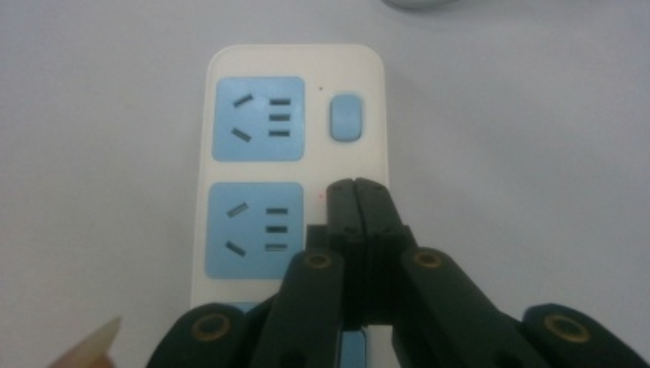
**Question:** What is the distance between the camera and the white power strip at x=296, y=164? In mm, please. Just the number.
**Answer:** 123

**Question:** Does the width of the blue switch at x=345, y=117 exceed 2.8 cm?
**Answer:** No.

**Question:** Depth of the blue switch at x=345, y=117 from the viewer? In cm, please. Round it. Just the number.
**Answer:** 13

